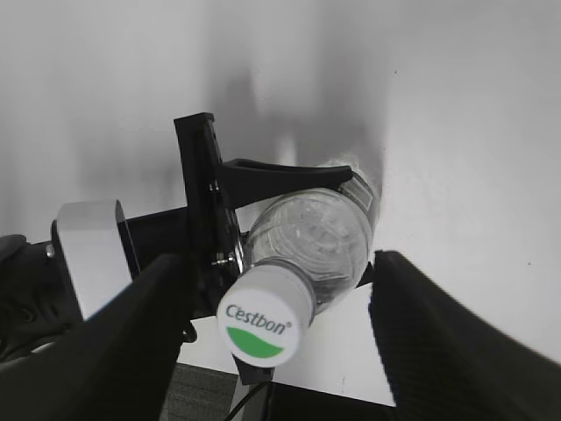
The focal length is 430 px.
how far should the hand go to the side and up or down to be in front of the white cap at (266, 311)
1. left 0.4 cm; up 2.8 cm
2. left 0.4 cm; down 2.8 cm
2.
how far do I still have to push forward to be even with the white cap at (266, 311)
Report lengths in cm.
2.3 cm
